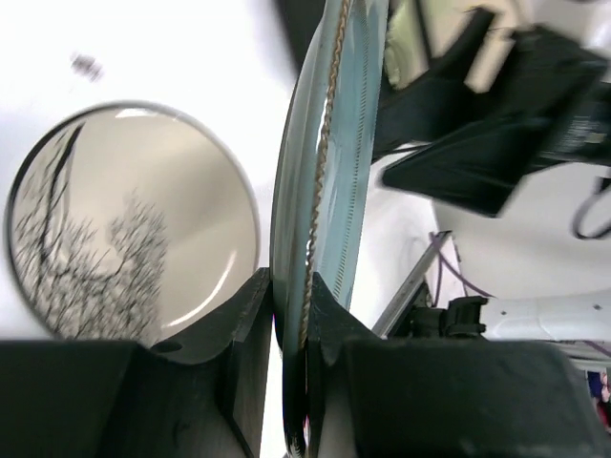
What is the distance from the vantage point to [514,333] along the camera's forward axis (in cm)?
55.9

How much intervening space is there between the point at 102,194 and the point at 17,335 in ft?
0.367

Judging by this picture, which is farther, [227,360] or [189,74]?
[189,74]

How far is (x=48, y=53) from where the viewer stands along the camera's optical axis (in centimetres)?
27.1

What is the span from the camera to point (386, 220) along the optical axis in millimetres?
668

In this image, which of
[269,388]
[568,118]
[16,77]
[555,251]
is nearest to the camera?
[568,118]

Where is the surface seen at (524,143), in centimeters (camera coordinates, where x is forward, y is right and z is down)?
(21.6, 13.0, -5.3)

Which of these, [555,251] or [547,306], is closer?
[547,306]

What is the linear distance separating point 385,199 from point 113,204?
1.587 ft

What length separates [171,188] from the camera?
33.1cm

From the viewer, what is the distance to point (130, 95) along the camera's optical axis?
0.317m

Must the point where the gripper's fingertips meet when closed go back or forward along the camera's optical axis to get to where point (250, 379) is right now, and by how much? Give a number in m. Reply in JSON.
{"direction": "back", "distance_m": 0.060}

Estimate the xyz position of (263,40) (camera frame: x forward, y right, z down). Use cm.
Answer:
(45.3, -4.6, -23.7)

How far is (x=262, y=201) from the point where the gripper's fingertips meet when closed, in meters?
0.287

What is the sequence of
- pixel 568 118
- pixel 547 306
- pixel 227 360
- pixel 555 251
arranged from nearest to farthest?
pixel 227 360
pixel 568 118
pixel 547 306
pixel 555 251

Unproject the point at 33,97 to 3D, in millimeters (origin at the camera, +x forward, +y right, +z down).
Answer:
(262, -190, -97)

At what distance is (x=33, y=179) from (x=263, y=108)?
10.47 inches

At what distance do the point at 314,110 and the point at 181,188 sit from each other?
0.832 feet

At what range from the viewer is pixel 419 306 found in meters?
0.715

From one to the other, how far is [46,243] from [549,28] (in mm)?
346

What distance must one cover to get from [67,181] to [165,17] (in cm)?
19.2

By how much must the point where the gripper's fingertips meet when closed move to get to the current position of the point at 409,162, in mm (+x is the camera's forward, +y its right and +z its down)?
(74, 70, -60)

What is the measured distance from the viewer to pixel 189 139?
338 millimetres

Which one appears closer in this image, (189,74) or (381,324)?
(189,74)

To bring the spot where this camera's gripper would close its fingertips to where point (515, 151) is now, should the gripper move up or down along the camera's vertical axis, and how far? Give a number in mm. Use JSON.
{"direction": "up", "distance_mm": 67}

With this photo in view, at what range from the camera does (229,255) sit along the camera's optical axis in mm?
369

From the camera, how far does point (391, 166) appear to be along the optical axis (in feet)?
0.744
